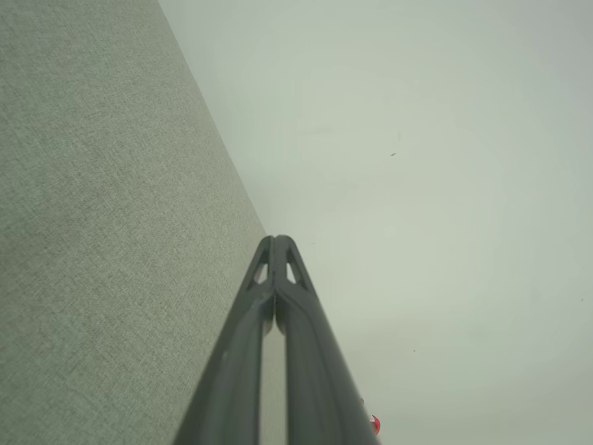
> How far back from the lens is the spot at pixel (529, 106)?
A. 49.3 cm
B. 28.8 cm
A
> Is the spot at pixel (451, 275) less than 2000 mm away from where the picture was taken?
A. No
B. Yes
B
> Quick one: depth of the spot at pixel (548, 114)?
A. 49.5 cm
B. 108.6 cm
A
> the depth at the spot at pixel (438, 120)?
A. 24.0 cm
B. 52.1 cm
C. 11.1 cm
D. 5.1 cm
B
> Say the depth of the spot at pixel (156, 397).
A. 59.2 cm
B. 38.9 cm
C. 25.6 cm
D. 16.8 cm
D
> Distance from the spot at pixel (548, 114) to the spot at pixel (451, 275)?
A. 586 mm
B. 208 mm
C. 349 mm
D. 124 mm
C
